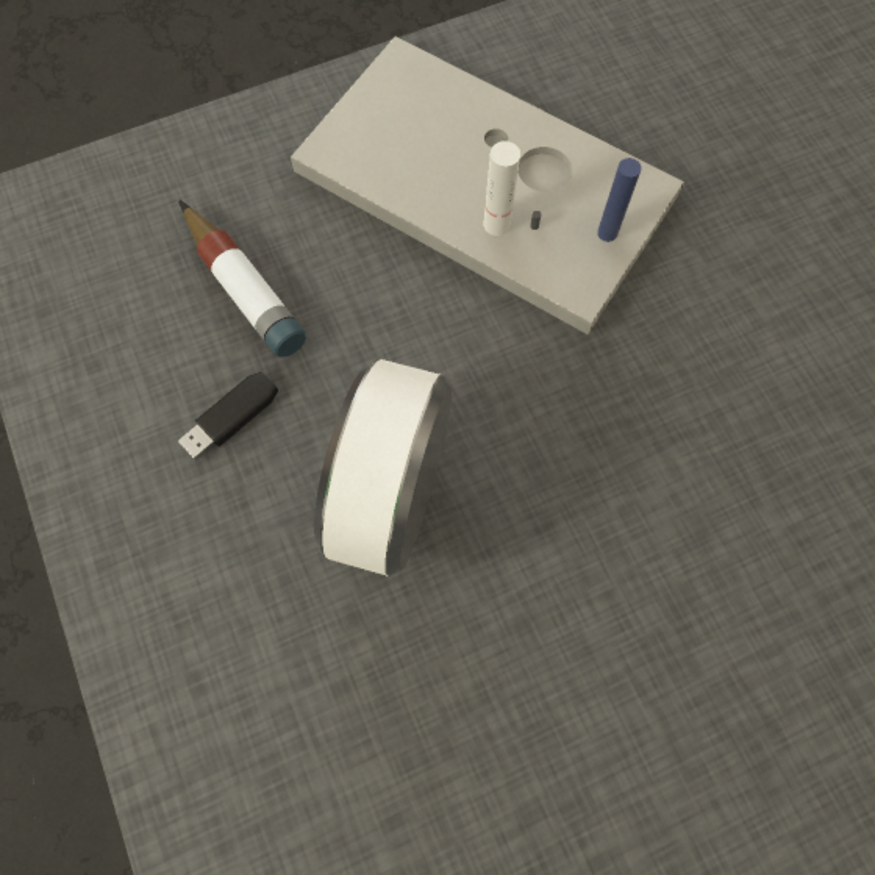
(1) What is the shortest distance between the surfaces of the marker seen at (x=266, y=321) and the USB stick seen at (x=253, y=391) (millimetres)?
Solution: 10
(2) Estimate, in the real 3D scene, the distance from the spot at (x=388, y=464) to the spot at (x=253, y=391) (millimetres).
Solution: 119
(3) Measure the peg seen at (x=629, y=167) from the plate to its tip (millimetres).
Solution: 51
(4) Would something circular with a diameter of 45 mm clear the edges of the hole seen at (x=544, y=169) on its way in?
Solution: no
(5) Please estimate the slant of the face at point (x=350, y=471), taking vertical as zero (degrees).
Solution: 66
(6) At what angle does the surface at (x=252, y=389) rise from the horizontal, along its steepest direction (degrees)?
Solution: 1
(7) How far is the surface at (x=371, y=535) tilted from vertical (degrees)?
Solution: 35
